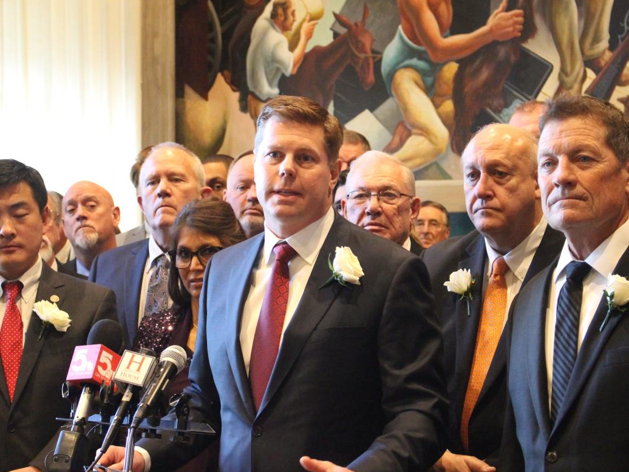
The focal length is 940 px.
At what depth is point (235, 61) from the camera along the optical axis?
9.04 metres

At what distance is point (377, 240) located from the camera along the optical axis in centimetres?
312

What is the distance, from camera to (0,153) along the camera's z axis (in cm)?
828

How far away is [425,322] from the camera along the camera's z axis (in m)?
2.97

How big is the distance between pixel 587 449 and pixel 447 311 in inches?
38.3

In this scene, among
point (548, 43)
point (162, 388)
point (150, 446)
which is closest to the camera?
point (162, 388)

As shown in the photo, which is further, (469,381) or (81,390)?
(469,381)

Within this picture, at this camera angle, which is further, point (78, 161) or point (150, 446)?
point (78, 161)

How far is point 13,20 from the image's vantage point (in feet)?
27.6

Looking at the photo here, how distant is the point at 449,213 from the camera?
855 centimetres

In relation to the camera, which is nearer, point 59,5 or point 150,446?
point 150,446

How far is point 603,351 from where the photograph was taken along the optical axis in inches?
111

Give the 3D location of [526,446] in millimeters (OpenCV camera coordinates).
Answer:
(669, 666, 2993)

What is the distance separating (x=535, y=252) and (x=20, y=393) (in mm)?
2066

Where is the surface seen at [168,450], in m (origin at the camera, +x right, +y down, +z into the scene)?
(-0.48, 0.70, 3.07)

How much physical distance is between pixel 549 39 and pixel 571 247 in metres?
5.81

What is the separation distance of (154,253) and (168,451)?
1.87 m

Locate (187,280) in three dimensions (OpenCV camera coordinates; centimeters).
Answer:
(-55, 20, 408)

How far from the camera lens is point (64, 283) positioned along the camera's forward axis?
3.90m

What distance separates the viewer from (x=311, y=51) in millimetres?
8943

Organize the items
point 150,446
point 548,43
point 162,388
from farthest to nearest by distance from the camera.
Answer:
point 548,43, point 150,446, point 162,388

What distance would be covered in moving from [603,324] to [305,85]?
20.9 ft

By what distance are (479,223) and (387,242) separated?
2.33 ft
